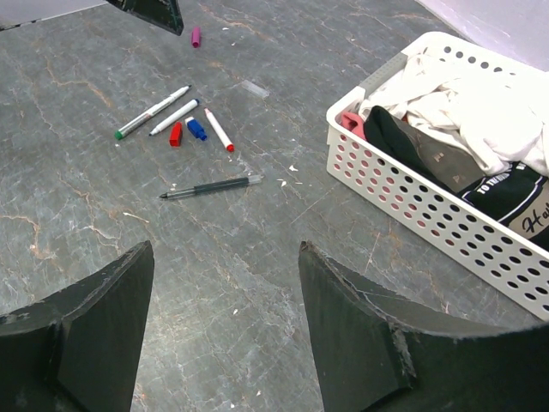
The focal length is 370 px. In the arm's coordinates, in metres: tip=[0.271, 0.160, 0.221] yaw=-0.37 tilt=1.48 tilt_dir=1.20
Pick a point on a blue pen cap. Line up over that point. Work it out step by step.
Blue pen cap: at (195, 128)
Where the gripper would land: (237, 362)
Gap right in the picture ≈ -0.050 m
Gap up in the picture ≈ 0.278 m
Picture right, in the arm's axes = (cos(yaw), sin(yaw)) = (cos(-0.37), sin(-0.37)) = (0.932, -0.362)
Picture up, in the arm's axes = (-sin(yaw), cos(yaw)) = (0.362, 0.932)
Move = gap right × picture right + gap up × picture up = -0.050 × (0.932, -0.362) + 0.278 × (0.362, 0.932) = (0.054, 0.277) m
New position = tip + move = (0.271, 0.160) + (0.054, 0.277) = (0.325, 0.437) m
Length of the move = √(0.054² + 0.277²) = 0.282 m
Already lined up (within 0.02 m)? 0.282 ≥ 0.02, so no
